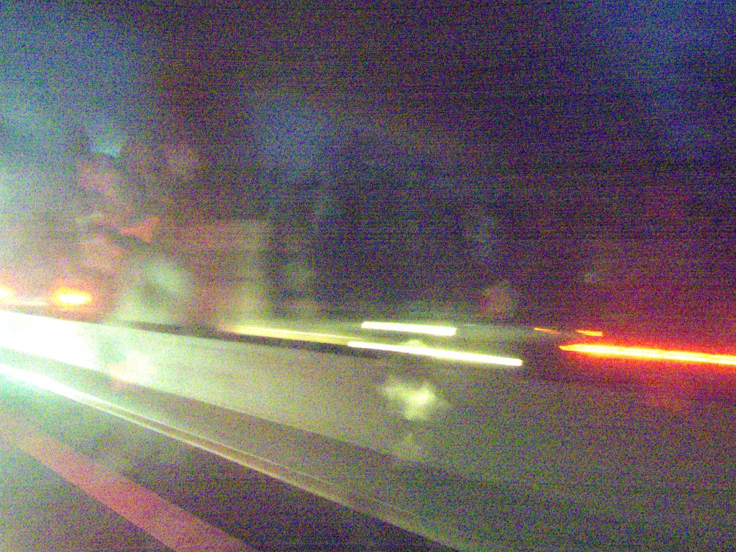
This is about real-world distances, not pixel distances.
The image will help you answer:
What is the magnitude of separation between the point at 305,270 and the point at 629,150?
37629 mm

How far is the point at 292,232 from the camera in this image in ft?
166

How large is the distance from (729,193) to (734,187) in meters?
0.51

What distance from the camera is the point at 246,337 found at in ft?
56.3

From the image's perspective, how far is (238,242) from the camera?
19.8 feet

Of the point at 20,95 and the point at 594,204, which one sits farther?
the point at 594,204

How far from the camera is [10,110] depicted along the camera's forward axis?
1.04m

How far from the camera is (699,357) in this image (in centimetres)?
577

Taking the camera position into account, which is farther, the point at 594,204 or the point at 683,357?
the point at 594,204

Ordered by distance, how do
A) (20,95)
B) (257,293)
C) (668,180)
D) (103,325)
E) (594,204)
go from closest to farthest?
1. (20,95)
2. (103,325)
3. (594,204)
4. (668,180)
5. (257,293)

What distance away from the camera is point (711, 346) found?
5.70 m

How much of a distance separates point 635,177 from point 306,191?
33.1 metres

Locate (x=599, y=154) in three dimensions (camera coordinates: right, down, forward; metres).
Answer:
(8.02, -4.13, 17.86)

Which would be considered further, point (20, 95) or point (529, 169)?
point (529, 169)

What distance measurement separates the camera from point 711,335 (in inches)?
233

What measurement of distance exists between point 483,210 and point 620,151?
23.7 metres

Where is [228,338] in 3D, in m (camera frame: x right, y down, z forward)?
(-4.79, 2.07, 16.57)

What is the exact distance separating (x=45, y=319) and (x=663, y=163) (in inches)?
806

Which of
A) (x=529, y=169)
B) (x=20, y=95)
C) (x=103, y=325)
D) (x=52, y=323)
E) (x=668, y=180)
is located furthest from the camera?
(x=668, y=180)

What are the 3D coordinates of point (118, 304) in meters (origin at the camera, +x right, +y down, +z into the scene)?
(-31.41, 3.50, 59.70)

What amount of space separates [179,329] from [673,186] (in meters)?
23.5

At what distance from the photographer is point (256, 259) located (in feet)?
177

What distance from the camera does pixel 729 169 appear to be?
3926cm
